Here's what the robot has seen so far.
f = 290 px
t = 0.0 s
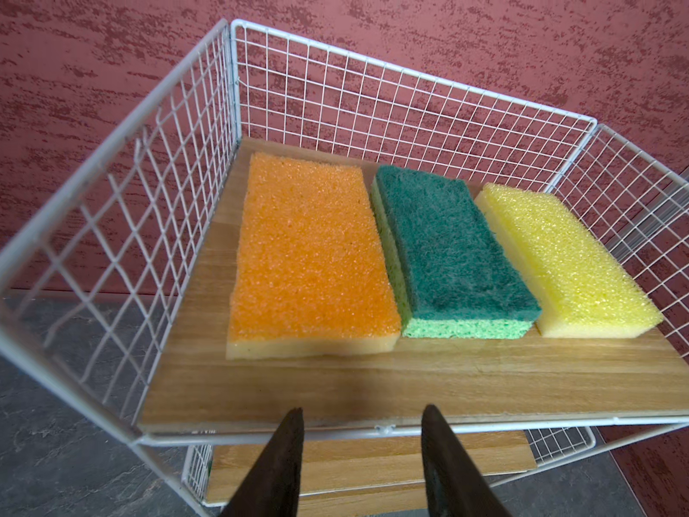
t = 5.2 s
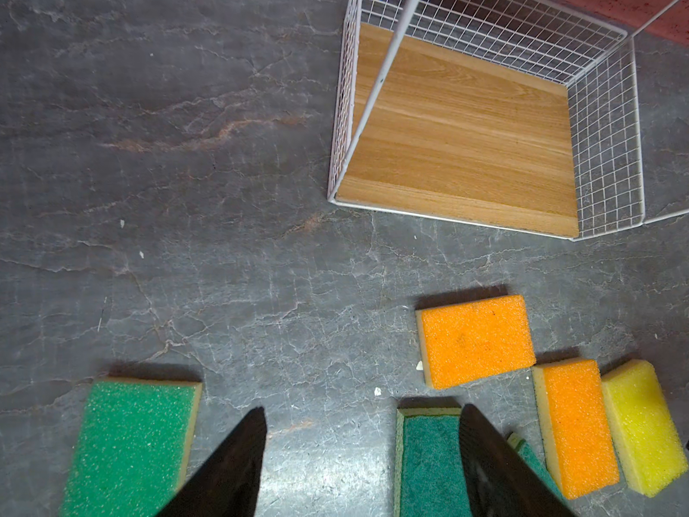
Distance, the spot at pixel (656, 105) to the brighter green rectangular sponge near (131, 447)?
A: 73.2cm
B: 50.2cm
A
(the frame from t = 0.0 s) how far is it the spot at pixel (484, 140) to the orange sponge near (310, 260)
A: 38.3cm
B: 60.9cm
A
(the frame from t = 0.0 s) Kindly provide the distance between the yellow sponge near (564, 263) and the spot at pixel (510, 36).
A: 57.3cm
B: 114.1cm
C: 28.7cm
C
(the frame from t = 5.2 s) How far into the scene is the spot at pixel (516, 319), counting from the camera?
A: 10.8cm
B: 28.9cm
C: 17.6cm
B
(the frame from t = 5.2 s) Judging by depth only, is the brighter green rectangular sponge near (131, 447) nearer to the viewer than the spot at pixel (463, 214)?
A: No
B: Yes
B
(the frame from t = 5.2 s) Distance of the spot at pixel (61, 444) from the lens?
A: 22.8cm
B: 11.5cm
A
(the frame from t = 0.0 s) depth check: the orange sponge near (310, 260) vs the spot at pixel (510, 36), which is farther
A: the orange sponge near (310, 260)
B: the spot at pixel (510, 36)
B
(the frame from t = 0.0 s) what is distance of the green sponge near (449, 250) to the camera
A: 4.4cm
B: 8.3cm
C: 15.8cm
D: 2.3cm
C
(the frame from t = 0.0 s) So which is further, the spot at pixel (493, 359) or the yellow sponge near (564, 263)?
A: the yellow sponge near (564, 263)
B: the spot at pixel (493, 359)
A
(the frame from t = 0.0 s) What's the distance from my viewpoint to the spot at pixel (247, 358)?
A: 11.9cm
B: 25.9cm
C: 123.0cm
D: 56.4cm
A
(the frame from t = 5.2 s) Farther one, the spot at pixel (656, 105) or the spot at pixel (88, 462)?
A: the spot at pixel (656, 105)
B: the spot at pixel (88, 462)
A
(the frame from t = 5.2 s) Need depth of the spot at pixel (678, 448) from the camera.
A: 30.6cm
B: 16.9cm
A
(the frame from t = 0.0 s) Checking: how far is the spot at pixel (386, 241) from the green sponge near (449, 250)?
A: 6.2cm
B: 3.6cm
B
